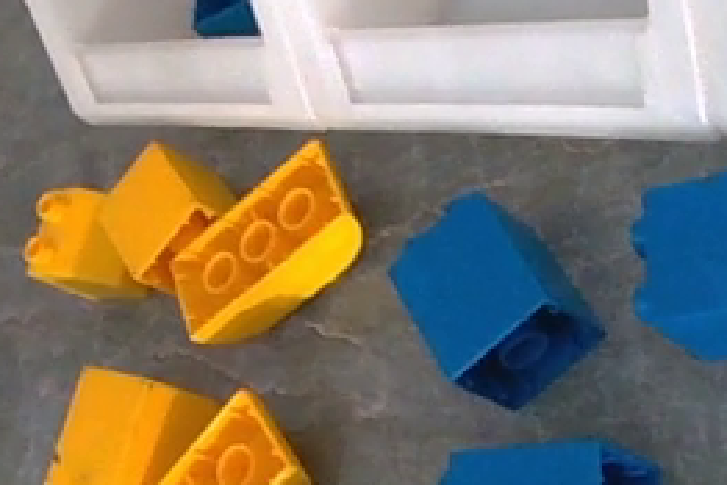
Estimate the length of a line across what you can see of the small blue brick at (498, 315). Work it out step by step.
True size ≈ 4.9 cm
Edge pixels: (432, 227), (549, 383)
Size in pixels = √((549 - 432)² + (383 - 227)²) = 195 px
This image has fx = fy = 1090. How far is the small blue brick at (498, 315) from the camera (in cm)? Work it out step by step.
Depth = focal length × true size / size in pixels = 1090 × 4.9 / 195 = 27.4 cm
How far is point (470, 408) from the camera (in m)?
0.286
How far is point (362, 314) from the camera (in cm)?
31.9
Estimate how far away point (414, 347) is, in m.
0.304
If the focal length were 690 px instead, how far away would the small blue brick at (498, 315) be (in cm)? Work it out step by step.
Depth = focal length × true size / size in pixels = 690 × 4.9 / 195 = 17.3 cm
